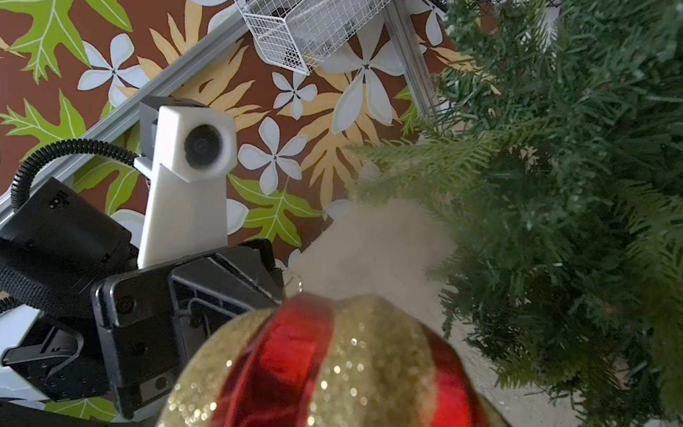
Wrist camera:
The depth at the surface at <573, 11> is 18.1 cm.
The surface at <674, 148> sits deeper in the scene than the surface at <215, 391>, by 13.2 cm.
Looking at the surface at <368, 15> and the surface at <266, 166>, the camera sits closer to the surface at <368, 15>.
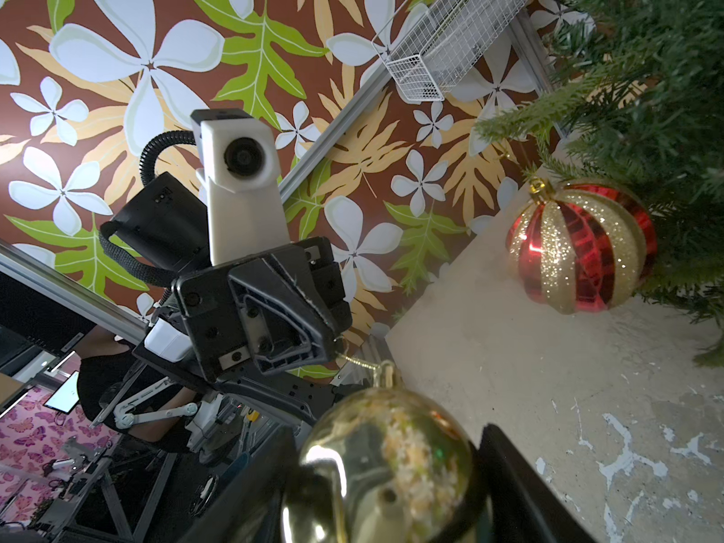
The depth at the surface at <26, 265> is 61.0 cm.
The surface at <570, 411> sits deeper in the scene than the surface at <569, 65>, by 16.7 cm.
Looking at the surface at <539, 216> and the surface at <683, 427>, the camera sits closer to the surface at <539, 216>.
